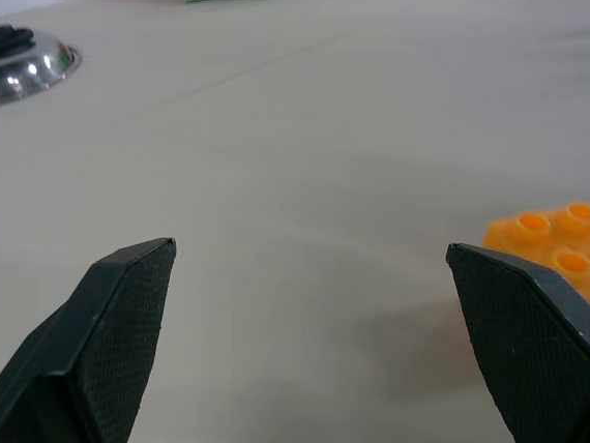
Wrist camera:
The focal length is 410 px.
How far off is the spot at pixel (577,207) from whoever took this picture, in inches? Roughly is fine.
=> 5 in
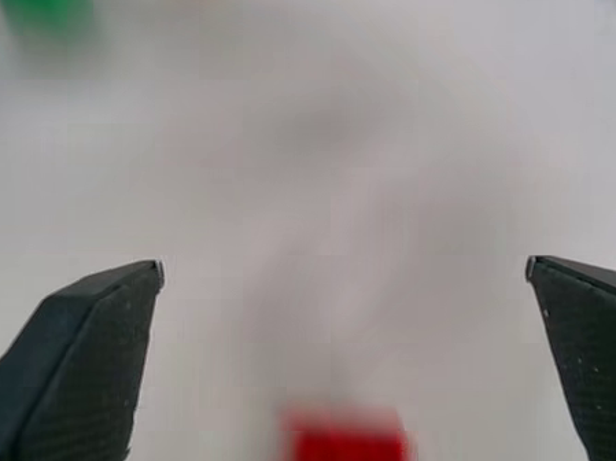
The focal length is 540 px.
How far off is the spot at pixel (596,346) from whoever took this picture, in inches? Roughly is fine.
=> 3 in
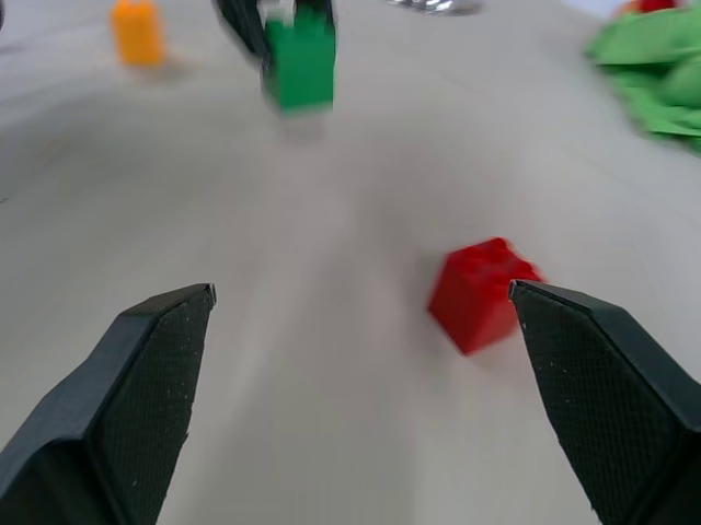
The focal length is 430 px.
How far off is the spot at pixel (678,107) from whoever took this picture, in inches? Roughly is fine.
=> 15 in
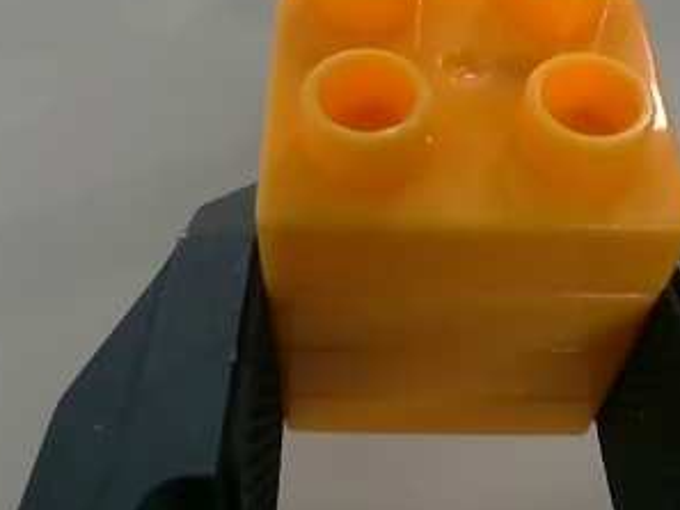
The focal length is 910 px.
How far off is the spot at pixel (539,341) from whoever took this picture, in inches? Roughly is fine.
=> 3 in
